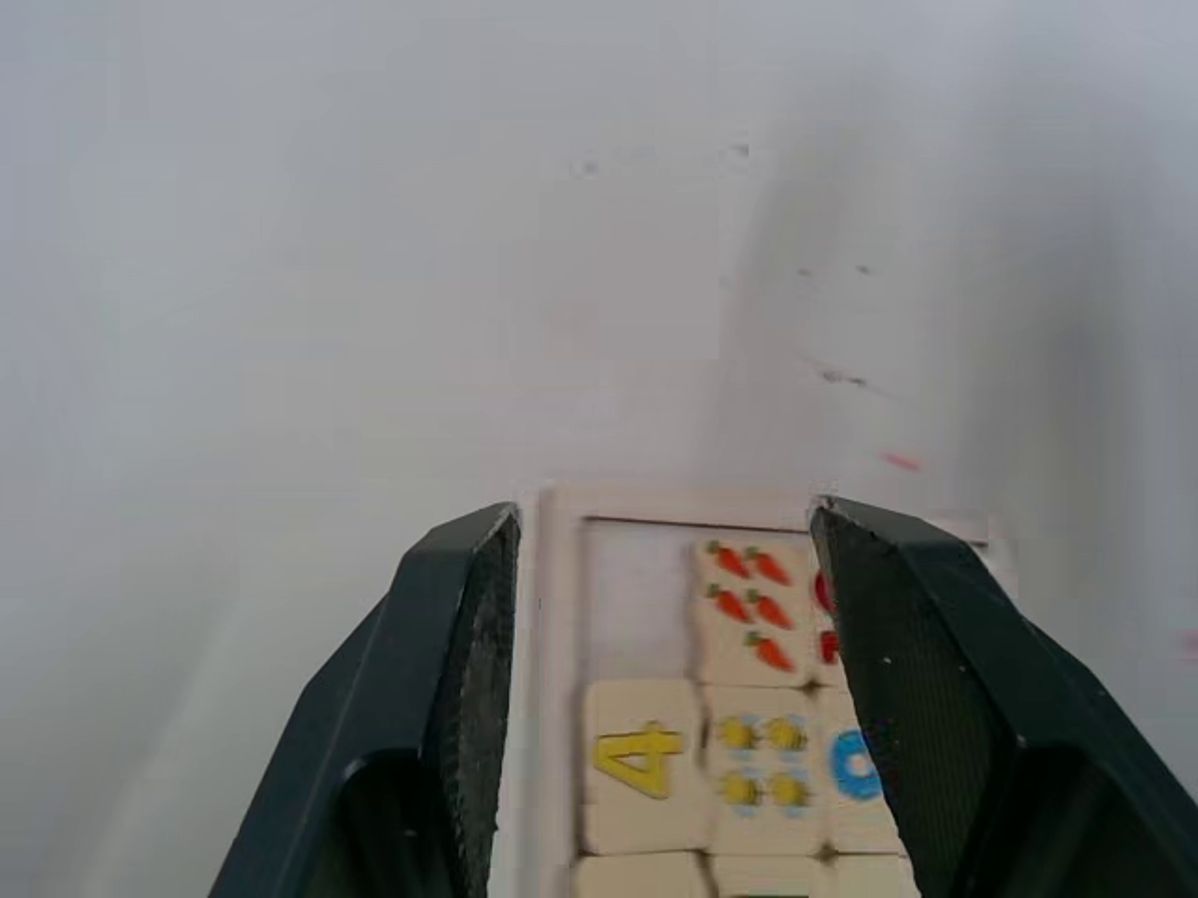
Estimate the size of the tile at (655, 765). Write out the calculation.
True size ≈ 2.6 cm
Edges: (585, 768), (699, 764)
Size in the image = √((699 − 585)² + (768 − 764)²) = 114 px
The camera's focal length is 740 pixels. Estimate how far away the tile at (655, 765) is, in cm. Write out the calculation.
Depth = focal length × true size / size in the image = 740 × 2.6 / 114 = 16.9 cm
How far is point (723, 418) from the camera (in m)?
0.207
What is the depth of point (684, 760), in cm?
16.6
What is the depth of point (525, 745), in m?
0.163
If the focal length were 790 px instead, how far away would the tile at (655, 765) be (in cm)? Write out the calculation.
Depth = focal length × true size / size in the image = 790 × 2.6 / 114 = 18.0 cm
